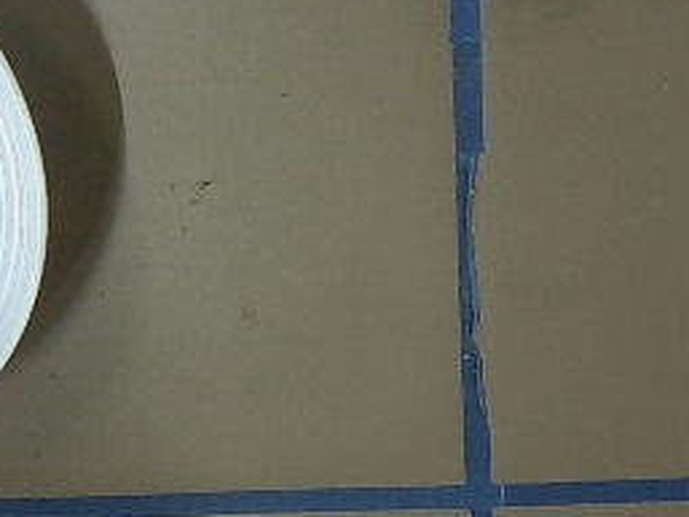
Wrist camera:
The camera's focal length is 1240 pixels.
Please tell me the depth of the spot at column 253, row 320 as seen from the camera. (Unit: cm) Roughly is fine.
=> 46 centimetres
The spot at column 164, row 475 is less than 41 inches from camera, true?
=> Yes
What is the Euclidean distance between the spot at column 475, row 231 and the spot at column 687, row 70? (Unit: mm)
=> 93 millimetres
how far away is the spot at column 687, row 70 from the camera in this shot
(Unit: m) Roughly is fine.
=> 0.41 metres
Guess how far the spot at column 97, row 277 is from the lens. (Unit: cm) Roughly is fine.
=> 46 centimetres
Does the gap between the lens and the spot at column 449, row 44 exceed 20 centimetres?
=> Yes
